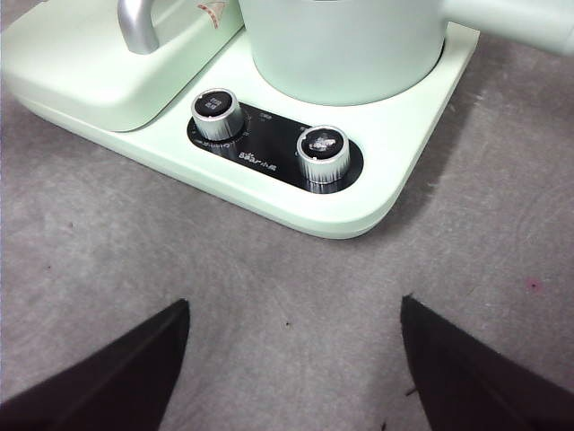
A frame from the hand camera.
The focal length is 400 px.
<question>If you're looking at the lid @ (68, 62) in the image and want to look at the knob @ (216, 109) next, which way do you shift your gaze, left or right?
[A] right
[B] left</question>
<answer>[A] right</answer>
<question>To reach the lid @ (68, 62) from the image centre, should the gripper move towards or away from the image's right edge?
[A] towards
[B] away from</question>
<answer>[B] away from</answer>
